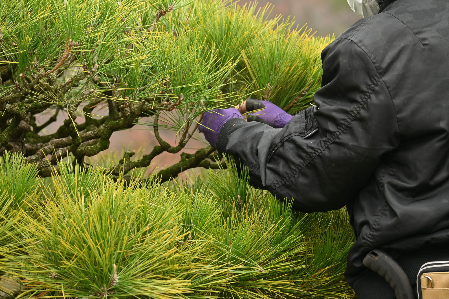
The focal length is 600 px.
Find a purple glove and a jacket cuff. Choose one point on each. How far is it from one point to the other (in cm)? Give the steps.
Purple glove: at (267, 113), depth ≈ 142.7 cm
Jacket cuff: at (226, 133), depth ≈ 132.5 cm
Offset in the image plane ≈ 11.0 cm
Depth offset = 142.7 - 132.5 = 10.2 cm
Distance = √(offset in the image plane² + depth offset²) = √(11.0² + 10.2²) = 15.0 cm
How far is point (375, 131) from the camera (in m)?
1.07
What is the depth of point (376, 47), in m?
1.06
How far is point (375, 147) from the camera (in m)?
1.08
